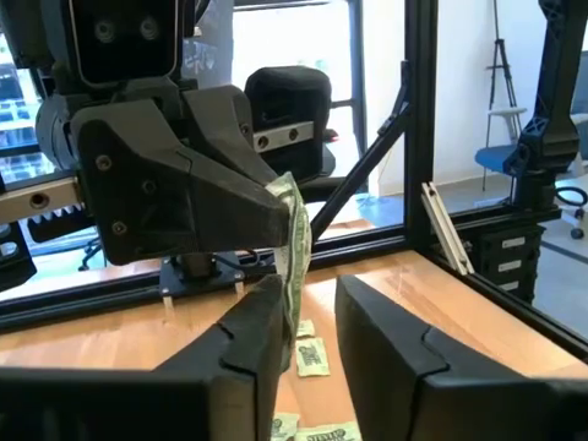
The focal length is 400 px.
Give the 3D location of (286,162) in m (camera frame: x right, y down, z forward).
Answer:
(-0.005, -0.032, 0.221)

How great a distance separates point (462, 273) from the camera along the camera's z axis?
588 millimetres

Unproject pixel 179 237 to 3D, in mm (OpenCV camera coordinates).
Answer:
(-41, 6, 139)

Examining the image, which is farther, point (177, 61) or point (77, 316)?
point (77, 316)

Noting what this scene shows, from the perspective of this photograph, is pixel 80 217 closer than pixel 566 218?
Yes

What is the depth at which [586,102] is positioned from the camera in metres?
2.485

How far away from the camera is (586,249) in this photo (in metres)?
2.361

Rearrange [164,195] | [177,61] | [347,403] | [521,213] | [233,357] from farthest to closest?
[521,213], [347,403], [177,61], [164,195], [233,357]

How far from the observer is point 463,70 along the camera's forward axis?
3335 mm

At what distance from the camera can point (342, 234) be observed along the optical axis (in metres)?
0.720

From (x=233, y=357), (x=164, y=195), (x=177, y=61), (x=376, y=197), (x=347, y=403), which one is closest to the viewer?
(x=233, y=357)

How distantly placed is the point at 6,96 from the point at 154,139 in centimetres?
335.4

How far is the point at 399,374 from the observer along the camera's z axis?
6.4cm

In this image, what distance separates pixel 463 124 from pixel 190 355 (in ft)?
12.341

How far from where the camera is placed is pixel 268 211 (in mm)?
114

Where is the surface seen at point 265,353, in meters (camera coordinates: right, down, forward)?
(-0.005, 0.023, 0.069)

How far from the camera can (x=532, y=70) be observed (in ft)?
10.982

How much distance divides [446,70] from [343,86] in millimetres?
839

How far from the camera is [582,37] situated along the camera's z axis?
685 millimetres

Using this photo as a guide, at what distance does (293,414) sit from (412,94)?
1.512 ft

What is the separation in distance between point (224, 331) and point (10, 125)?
3.437 m

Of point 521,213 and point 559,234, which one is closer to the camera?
point 521,213

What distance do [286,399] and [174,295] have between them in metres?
0.258
